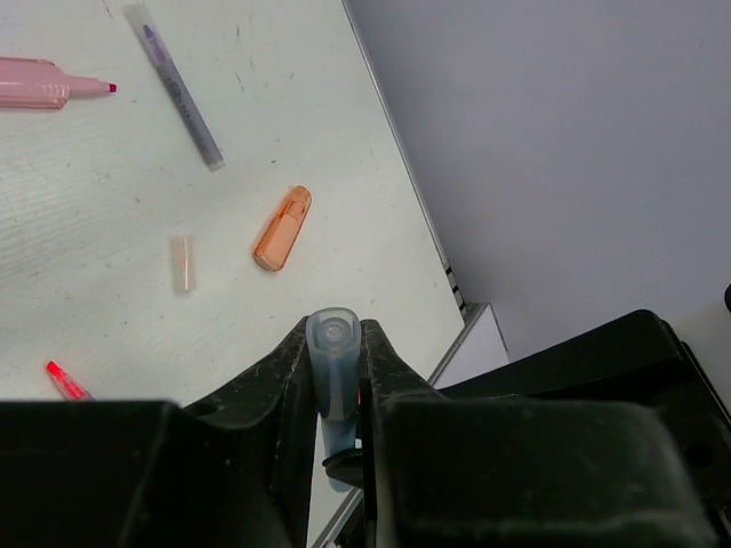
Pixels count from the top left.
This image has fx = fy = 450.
I need to know if point (x=669, y=389) is closer than 0.2 meters to the camera. Answer: Yes.
i need the depth for point (x=146, y=70)
Give it in meters. Answer: 0.312
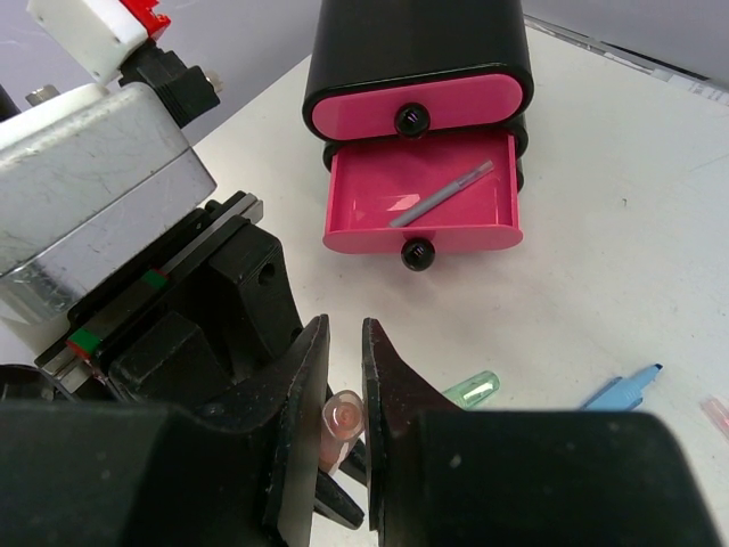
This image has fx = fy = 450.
I need to know if point (x=639, y=393) is closer than 0.55 meters to the camera. Answer: Yes.
i need the depth for point (x=341, y=411)
Give it in meters. Answer: 0.118
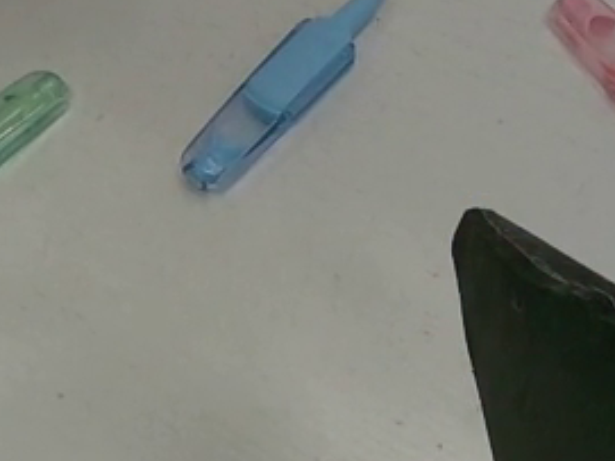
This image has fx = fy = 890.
I need to know if point (x=575, y=89) is closer than 0.8 meters to the camera. Answer: Yes.
i need the depth for point (x=121, y=112)
Give it in meters. Answer: 0.347
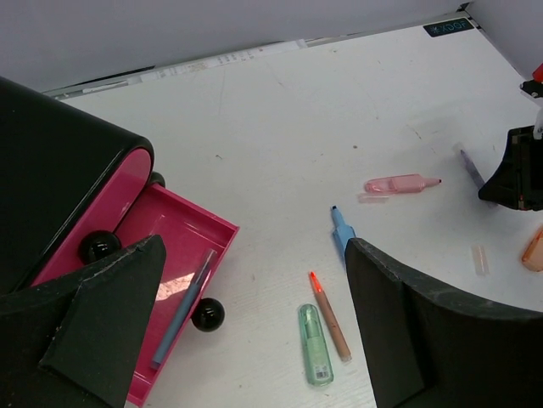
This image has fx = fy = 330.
I need to know if point (x=488, y=51) is closer than 1 meter to the camera. Answer: Yes.
i need the depth for point (x=306, y=342)
Give it in meters. Answer: 0.371
